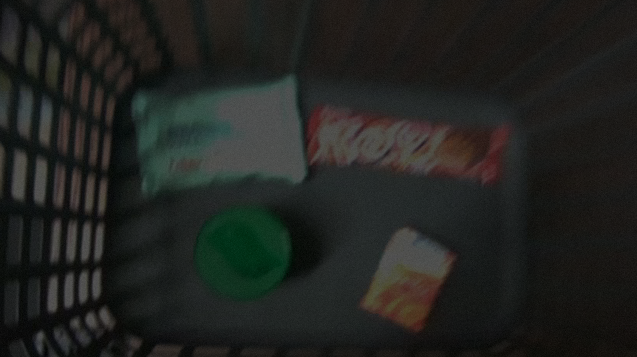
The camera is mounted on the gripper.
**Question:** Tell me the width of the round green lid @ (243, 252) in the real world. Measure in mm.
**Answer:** ~64 mm

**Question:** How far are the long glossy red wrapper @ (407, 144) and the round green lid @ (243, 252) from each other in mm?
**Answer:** ~178 mm

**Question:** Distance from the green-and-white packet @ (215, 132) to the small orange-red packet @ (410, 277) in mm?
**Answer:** ~196 mm

